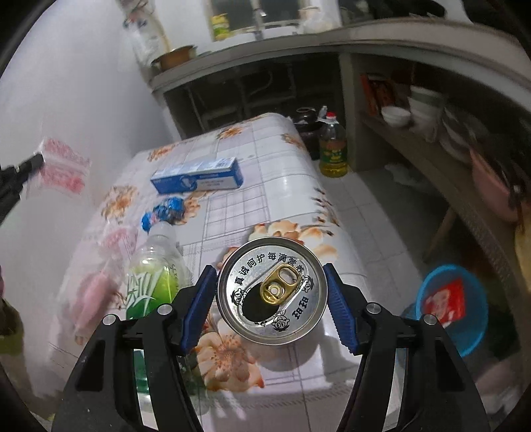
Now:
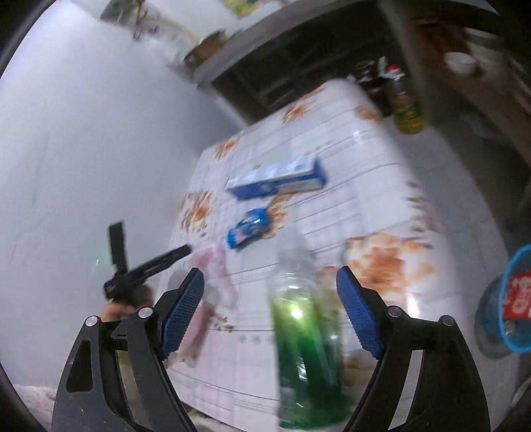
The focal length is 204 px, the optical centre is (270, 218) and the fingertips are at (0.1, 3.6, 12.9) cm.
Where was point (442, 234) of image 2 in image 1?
[344, 230]
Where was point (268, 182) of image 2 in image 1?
[190, 176]
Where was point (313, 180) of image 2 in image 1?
[230, 178]
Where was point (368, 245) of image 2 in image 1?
[270, 230]
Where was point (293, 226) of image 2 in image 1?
[204, 216]
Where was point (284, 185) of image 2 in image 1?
[203, 181]
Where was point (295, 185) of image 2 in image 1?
[213, 181]
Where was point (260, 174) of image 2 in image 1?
[184, 169]
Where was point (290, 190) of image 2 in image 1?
[208, 188]
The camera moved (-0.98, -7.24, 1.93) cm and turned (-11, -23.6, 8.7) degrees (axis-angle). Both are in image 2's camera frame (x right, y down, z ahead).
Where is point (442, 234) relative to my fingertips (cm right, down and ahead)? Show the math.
Match in image 1: (344, 230)
Lens distortion: too large to triangulate
Estimated depth ≈ 18.3 cm
Right of the camera ≈ 21.1 cm
Down from the camera ≈ 1.9 cm
Offset = (right, down, depth) - fingertips = (21.1, 1.9, 18.3) - (0.1, 3.6, 12.9) = (21.0, -1.7, 5.4) cm
Between the fingers? no
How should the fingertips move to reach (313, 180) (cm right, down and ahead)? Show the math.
Match in image 1: (230, 178)
Lens distortion: small
Without the rotation = (230, 178) rotated by (11, 23.6, -8.7) degrees = (306, 135)
Disparity in y = 135 - 180 = -45 px
Pixels from centre = 135 - 218 = -83 px
Depth = (focal length × move down - pixels from centre × move ahead) / disparity = (204 × (-7.24) - (-83) × 1.93) / (-45) = (-1476.96 - (-160.19)) / (-45) = -1316.77 / (-45) = 29.3 cm
Right of the camera ≈ 6.3 cm
Down from the camera ≈ -5.6 cm
Offset = (right, down, depth) - fingertips = (6.3, -5.6, 29.3) - (0.1, 3.6, 12.9) = (6.2, -9.2, 16.4) cm
Between the fingers? no
